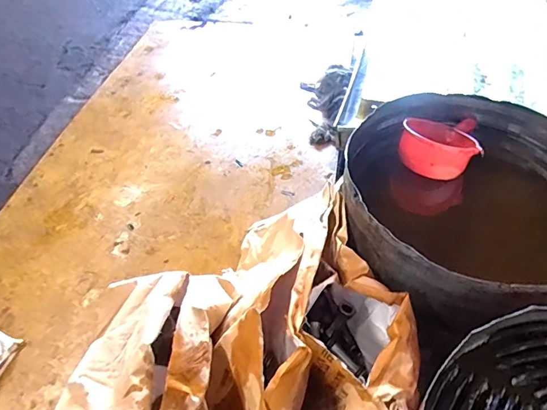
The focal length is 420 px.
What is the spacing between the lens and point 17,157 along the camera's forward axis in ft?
4.92

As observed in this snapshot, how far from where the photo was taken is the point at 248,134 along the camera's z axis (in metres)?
1.43

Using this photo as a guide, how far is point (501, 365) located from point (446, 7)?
1.39 metres

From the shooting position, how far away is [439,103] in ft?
3.20

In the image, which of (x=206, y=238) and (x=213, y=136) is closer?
(x=206, y=238)

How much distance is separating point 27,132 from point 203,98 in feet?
2.04

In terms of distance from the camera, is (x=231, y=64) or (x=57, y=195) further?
(x=231, y=64)

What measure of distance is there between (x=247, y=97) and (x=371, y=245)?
0.98 meters

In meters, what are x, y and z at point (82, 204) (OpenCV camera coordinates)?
(-0.583, -0.001, 1.349)

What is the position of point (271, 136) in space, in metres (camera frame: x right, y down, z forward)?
(-0.005, -0.227, 1.418)

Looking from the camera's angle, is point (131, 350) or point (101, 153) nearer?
point (131, 350)

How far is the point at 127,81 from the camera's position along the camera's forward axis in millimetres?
1682

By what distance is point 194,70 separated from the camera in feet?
5.63

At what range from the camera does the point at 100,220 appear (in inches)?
50.15

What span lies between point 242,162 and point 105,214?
0.43m

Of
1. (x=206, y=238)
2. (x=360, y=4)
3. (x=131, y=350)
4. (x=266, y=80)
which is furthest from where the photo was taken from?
(x=360, y=4)

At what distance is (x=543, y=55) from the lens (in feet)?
4.28

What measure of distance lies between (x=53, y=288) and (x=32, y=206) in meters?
0.33

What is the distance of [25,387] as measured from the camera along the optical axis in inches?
38.69

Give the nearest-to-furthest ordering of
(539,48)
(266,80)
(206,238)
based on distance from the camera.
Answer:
(206,238), (539,48), (266,80)

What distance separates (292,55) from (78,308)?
3.825ft

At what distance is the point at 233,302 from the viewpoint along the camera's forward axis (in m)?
0.88

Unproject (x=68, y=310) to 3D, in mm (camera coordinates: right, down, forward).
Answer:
(-499, 260, 1082)
